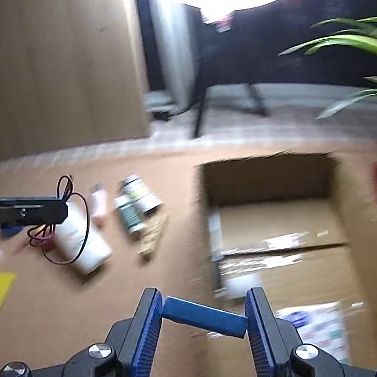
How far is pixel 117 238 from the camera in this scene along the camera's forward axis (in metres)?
0.34

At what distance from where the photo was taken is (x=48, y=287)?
11.95 inches

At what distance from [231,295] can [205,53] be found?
0.35 metres

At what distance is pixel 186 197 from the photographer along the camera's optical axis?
0.38 m

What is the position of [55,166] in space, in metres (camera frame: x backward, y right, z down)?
(-0.487, -0.239, -0.043)

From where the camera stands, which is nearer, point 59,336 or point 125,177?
point 59,336

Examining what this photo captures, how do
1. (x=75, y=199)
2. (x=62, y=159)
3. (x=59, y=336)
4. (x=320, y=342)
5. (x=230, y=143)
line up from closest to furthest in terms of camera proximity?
(x=320, y=342) → (x=59, y=336) → (x=75, y=199) → (x=230, y=143) → (x=62, y=159)

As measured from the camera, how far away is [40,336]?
0.26 meters

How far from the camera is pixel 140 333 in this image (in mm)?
82

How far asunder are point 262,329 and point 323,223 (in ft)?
0.84

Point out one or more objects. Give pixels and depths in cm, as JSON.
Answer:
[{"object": "cardboard box", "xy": [361, 223], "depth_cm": 25.6}]

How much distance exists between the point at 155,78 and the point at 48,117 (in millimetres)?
230

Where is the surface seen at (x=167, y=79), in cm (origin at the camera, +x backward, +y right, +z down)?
(-54.8, -4.3, -21.5)

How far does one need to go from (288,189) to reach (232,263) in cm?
11.8

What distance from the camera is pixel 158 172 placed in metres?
0.42

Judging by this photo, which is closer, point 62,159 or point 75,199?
point 75,199

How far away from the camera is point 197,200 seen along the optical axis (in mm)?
282

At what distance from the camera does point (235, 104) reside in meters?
0.56
